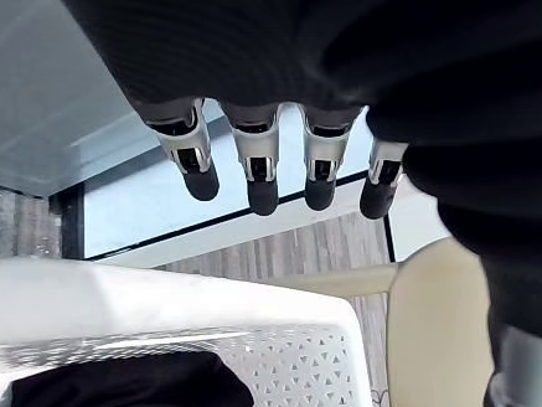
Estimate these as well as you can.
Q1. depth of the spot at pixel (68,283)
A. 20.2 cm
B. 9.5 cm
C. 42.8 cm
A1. B

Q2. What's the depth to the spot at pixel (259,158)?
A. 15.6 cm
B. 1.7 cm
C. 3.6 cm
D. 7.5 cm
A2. A

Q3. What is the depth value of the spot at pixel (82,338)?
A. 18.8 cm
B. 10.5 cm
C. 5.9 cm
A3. B

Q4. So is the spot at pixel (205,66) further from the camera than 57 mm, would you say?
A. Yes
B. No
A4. A

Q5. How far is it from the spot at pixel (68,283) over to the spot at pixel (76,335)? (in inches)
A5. 0.7 in

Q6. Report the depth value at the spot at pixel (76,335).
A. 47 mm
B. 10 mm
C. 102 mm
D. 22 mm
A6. C

